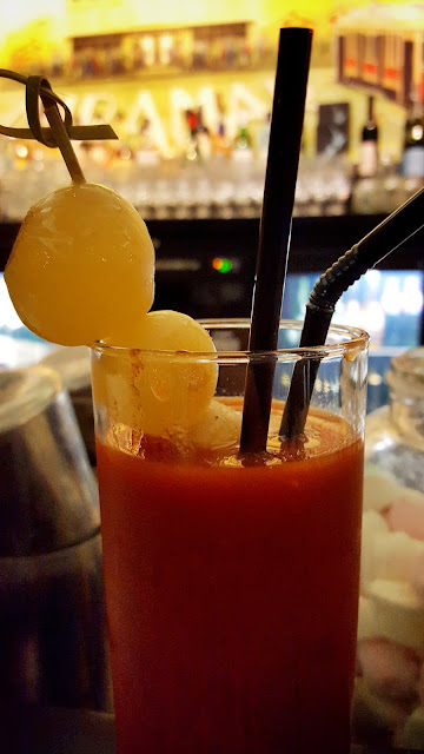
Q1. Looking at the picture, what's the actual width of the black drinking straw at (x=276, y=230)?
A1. 0.7 cm

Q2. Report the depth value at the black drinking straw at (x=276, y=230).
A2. 26.2 cm

